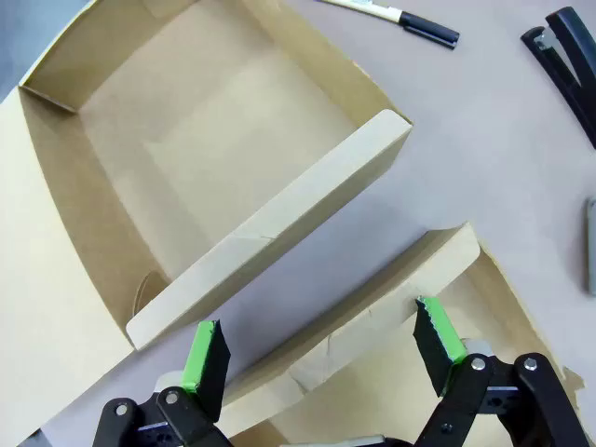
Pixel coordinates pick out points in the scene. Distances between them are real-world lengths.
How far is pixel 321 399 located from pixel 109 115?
0.992 feet

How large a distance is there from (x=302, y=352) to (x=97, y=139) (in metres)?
0.259

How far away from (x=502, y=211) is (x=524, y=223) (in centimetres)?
2.2

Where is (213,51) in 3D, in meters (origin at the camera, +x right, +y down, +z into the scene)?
(-0.072, -0.152, 0.257)

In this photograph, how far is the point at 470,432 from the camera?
0.212 metres

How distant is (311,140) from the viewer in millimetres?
241

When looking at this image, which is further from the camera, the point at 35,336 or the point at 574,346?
the point at 574,346

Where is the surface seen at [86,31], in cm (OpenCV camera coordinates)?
(-18.0, -16.7, 21.1)

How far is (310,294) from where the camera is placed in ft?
0.769

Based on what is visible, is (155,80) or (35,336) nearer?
(35,336)

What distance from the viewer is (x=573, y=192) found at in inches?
8.40

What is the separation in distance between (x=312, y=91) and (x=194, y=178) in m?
0.113

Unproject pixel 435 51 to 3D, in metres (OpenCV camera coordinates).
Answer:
(0.112, -0.145, 0.234)

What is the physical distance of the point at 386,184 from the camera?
23.4 cm

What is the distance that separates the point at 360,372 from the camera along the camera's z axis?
0.742 feet

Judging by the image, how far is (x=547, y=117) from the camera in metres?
0.219

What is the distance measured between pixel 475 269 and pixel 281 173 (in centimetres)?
14.9

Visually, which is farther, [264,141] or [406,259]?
[264,141]

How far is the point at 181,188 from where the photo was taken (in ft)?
0.828

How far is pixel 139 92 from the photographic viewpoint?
10.37 inches

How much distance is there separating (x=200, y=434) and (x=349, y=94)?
195 mm
